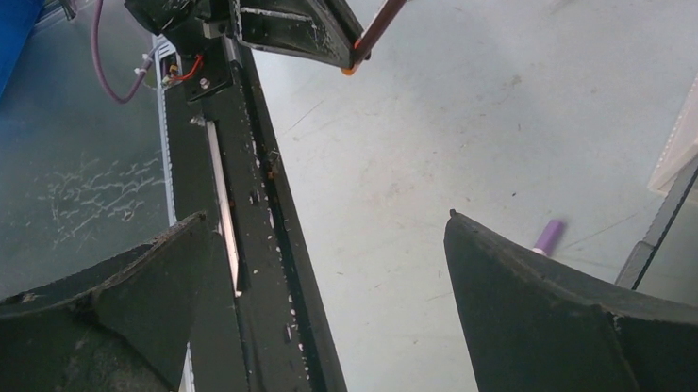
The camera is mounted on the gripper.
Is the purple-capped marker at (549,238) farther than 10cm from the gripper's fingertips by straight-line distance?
Yes.
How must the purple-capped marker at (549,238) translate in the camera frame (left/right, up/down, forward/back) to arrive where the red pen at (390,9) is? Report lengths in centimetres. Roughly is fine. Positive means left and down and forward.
+15, -14, -14
